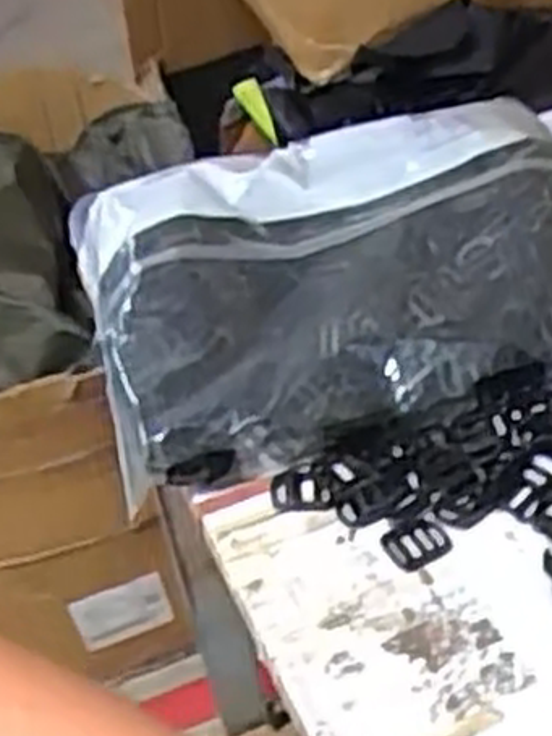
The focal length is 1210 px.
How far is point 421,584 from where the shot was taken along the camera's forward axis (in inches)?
24.30

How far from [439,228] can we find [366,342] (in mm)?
102

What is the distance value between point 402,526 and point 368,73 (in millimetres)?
636

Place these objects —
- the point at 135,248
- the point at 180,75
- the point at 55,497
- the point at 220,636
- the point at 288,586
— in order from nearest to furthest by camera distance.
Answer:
the point at 288,586 < the point at 135,248 < the point at 220,636 < the point at 55,497 < the point at 180,75

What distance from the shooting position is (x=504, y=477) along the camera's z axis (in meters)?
0.66

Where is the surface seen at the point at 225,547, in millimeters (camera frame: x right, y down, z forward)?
(-26, 96, 649)

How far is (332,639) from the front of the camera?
596 mm

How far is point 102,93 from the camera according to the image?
1399mm

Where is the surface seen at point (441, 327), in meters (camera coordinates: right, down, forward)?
(0.095, -0.023, 0.691)

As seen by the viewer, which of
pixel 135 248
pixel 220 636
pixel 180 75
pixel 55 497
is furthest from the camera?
pixel 180 75

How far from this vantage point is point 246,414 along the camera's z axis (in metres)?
0.68

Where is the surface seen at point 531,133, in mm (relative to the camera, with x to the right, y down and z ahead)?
(167, -154, 783)

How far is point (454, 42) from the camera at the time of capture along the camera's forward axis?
115.3 cm

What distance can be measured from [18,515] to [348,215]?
0.58 meters

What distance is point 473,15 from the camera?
3.657 feet

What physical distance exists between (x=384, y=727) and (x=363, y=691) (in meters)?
0.02

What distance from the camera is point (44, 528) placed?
1.22m

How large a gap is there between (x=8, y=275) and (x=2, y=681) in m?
0.88

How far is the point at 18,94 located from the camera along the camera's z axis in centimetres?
140.3

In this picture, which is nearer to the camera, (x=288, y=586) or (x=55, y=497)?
(x=288, y=586)

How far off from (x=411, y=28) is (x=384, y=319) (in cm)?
52.2

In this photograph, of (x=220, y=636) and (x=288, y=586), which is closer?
(x=288, y=586)

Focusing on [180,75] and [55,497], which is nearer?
[55,497]
